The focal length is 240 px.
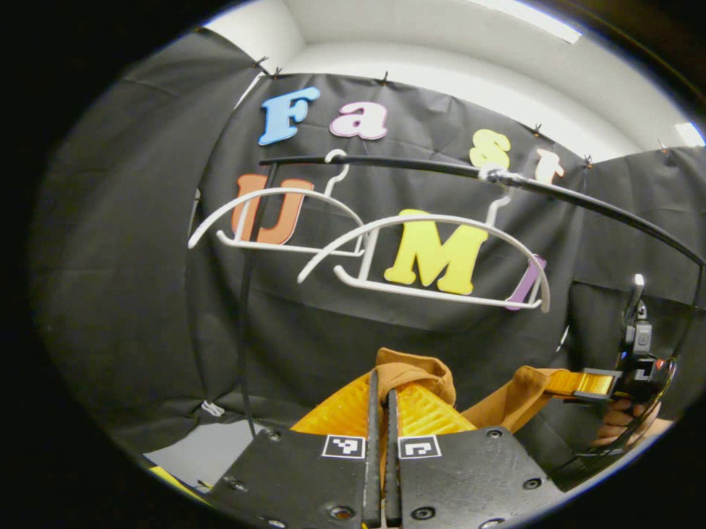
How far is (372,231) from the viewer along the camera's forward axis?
19.6 centimetres

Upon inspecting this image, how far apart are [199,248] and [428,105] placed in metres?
1.075

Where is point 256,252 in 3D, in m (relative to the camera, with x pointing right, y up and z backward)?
(-0.317, 0.045, -0.725)

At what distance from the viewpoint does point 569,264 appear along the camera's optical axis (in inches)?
25.18

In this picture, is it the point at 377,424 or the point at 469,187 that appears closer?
the point at 377,424

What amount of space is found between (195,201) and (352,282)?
2.871ft

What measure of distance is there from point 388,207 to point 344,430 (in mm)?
721

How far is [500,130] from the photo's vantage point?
25.46 inches

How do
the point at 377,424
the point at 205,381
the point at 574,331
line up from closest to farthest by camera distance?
the point at 377,424, the point at 574,331, the point at 205,381

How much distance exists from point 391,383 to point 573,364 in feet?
3.288

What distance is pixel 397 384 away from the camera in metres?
0.108

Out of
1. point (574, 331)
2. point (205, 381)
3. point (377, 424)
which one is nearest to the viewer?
point (377, 424)

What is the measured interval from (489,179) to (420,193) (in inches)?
20.85

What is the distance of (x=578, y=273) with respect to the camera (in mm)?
625

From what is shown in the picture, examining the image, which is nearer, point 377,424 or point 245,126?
point 377,424

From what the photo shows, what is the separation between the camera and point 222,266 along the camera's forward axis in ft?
2.487

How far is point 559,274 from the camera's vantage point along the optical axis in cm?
64.9

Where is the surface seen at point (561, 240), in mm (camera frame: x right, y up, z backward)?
(799, 114, -642)

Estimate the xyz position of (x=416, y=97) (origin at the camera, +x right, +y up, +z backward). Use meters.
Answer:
(0.221, 0.772, -0.691)

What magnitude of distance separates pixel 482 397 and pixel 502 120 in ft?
4.344

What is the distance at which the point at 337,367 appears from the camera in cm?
73.2

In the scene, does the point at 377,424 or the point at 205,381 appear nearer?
the point at 377,424

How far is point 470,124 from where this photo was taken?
0.668 meters
